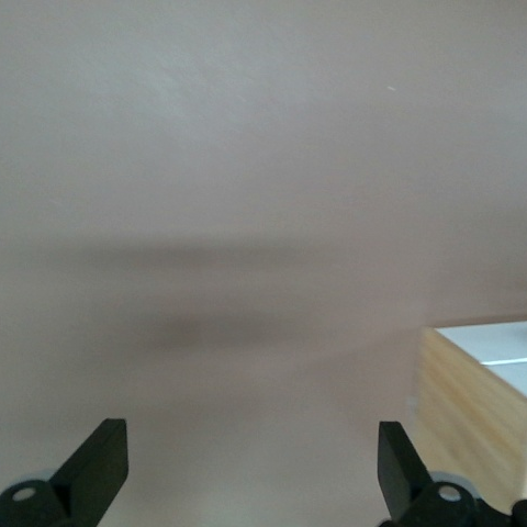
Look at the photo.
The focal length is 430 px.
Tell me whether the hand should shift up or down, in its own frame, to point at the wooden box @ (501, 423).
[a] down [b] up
[a] down
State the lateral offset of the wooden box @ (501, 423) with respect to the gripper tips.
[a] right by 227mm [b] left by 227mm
[a] right by 227mm
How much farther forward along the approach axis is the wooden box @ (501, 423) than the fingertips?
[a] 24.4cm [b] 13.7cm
[a] 24.4cm
